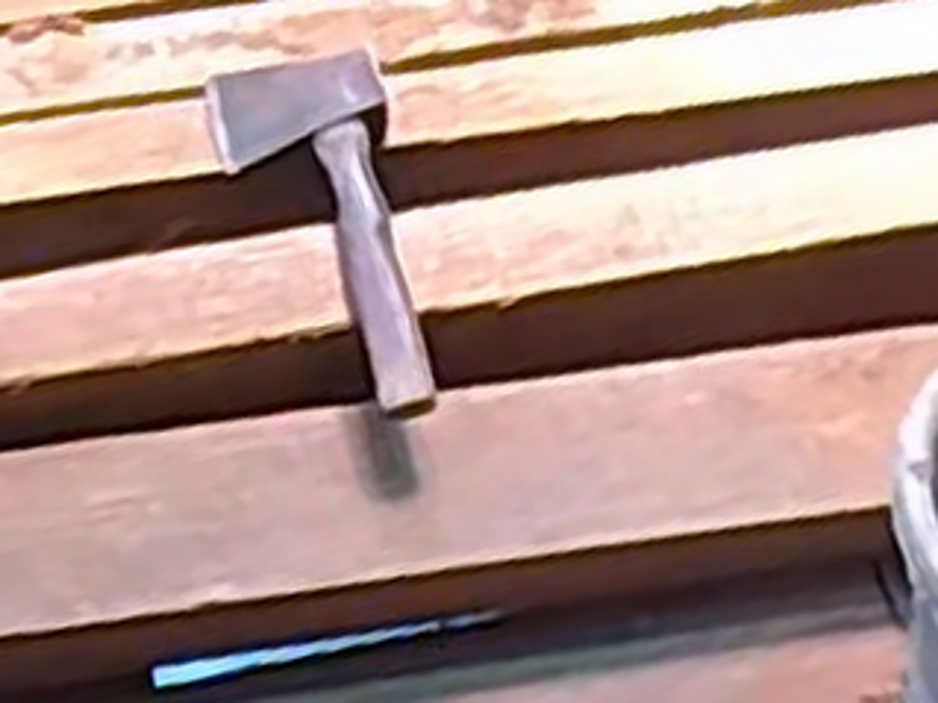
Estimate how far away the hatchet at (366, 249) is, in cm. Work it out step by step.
Edge pixels: (327, 56), (389, 416)
Physical size ≈ 21.6 cm
Apparent size = sqrt((389 - 327)^2 + (416 - 56)^2) = 365 px
Focal length ≈ 2100 px
Distance = focal length * physical size / apparent size = 2100 * 21.6 / 365 = 124.3 cm
